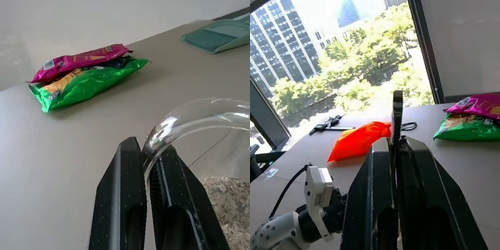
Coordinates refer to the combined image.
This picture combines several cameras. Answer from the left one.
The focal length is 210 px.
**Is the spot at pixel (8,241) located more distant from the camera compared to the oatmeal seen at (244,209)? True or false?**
true

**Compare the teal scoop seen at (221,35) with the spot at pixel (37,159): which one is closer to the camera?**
the spot at pixel (37,159)

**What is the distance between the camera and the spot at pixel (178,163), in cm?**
7.2 cm

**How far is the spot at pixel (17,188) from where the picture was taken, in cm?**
21.1 cm

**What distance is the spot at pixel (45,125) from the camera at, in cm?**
30.6 cm

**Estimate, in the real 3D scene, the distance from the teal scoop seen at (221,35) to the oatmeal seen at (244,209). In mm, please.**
461 mm

